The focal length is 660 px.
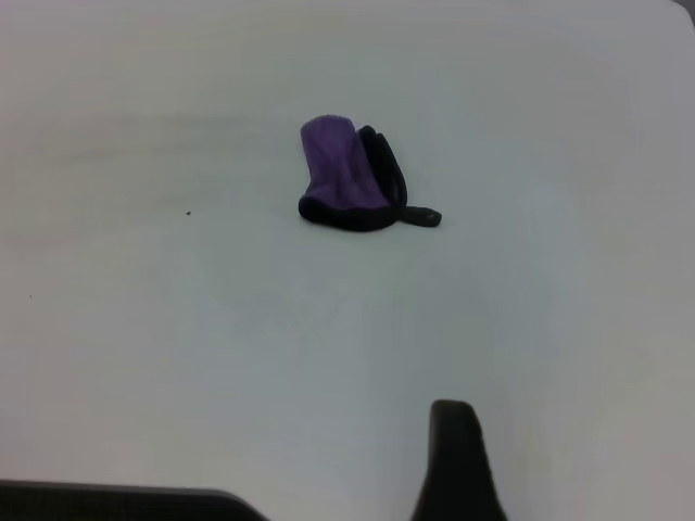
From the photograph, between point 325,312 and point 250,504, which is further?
point 325,312

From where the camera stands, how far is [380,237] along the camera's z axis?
0.582 m

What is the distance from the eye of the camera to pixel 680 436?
48.1 centimetres

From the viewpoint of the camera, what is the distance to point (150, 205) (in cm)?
60.6

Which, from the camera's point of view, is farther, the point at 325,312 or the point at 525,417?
the point at 325,312

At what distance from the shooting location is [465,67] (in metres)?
0.696

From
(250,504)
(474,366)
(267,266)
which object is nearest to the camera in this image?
(250,504)

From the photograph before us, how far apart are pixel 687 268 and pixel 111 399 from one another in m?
0.477

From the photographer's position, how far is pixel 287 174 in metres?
0.622

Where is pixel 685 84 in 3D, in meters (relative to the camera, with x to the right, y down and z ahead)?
(0.348, -0.185, 0.675)

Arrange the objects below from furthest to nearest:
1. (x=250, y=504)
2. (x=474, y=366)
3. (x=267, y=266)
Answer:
(x=267, y=266), (x=474, y=366), (x=250, y=504)

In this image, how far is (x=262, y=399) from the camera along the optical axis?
502mm

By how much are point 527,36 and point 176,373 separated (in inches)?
20.09

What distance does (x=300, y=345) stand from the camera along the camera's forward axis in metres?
0.525

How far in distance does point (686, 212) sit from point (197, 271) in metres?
0.432

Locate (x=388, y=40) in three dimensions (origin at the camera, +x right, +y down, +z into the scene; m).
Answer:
(0.051, -0.245, 0.722)

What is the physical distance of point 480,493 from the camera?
3.86 inches

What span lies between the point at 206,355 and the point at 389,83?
34.5 centimetres

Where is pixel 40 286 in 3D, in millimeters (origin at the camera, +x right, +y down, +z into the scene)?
(-253, 17, 562)

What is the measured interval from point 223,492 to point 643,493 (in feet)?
0.955

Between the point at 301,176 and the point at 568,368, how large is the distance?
290mm

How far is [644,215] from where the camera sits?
0.588 m
